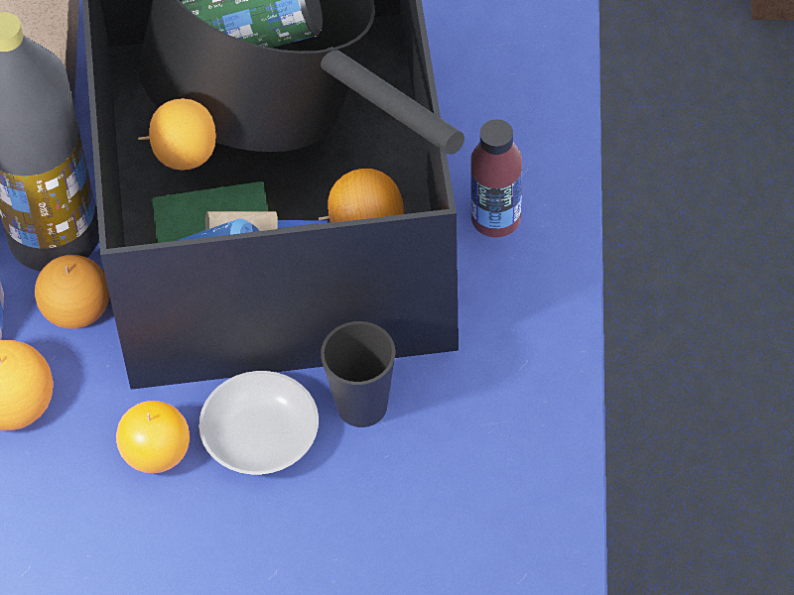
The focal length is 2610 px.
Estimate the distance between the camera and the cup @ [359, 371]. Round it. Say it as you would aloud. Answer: eight feet
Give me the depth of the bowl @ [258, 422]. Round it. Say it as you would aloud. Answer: eight feet
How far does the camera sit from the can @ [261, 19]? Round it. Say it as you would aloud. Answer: eight feet
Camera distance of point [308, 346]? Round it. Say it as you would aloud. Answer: eight feet
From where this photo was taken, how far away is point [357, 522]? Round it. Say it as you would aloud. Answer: eight feet
